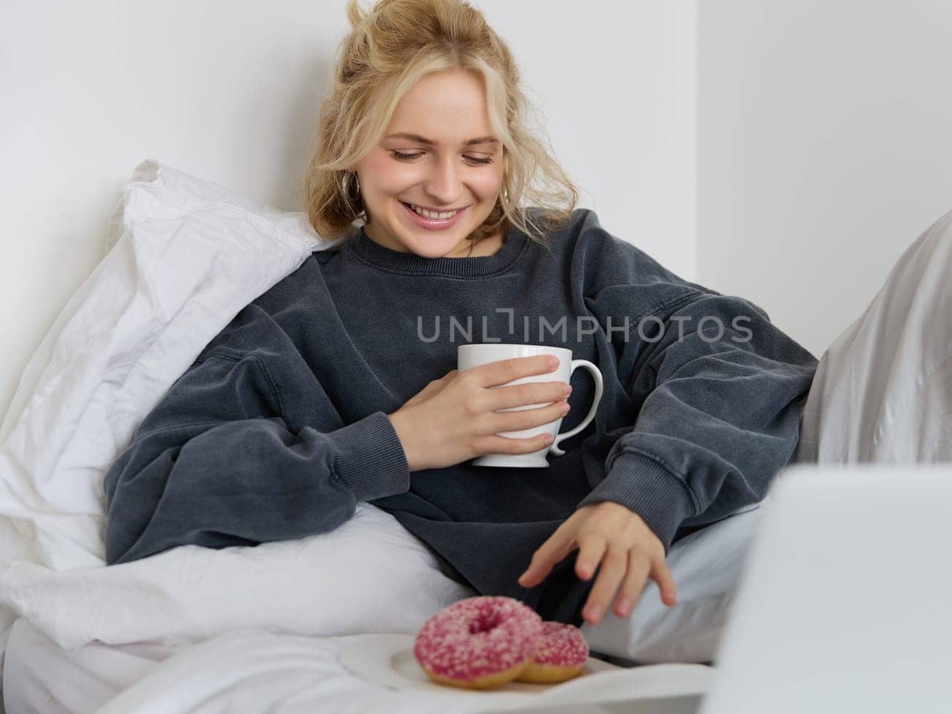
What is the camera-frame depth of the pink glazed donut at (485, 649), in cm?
70.1
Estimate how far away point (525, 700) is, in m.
0.62
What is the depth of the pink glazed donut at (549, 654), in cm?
74.3
